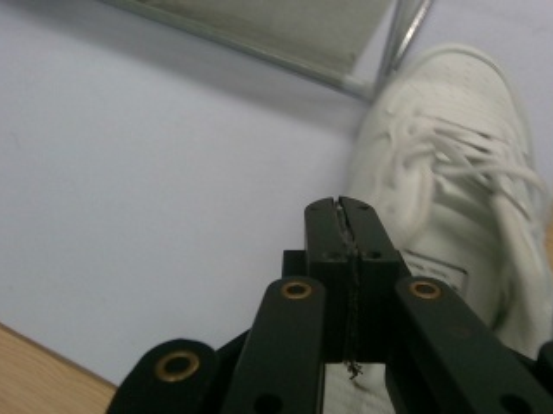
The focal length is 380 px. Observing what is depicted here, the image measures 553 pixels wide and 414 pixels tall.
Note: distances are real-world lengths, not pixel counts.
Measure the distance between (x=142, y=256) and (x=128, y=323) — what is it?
0.129 feet

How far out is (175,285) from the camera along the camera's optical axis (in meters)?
0.222

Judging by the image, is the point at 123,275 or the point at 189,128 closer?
the point at 123,275

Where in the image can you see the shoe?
(455,173)

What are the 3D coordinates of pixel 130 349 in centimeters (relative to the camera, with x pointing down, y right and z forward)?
(7.7, -7.8, 20.8)

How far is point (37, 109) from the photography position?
28.5 cm

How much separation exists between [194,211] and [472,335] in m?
0.203

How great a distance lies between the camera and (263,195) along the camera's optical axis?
24.5cm

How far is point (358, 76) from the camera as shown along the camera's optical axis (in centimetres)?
27.9

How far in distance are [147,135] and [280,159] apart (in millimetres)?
96

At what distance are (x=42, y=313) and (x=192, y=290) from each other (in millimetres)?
84

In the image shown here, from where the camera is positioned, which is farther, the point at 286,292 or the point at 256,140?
the point at 256,140

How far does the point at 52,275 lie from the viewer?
9.03 inches

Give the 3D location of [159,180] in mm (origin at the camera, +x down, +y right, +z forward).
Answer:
(-18, -76, 254)

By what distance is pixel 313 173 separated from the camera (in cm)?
25.1

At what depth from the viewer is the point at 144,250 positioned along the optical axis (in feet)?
0.763

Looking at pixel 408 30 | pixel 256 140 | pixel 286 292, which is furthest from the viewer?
pixel 408 30

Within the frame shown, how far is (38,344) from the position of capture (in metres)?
0.214
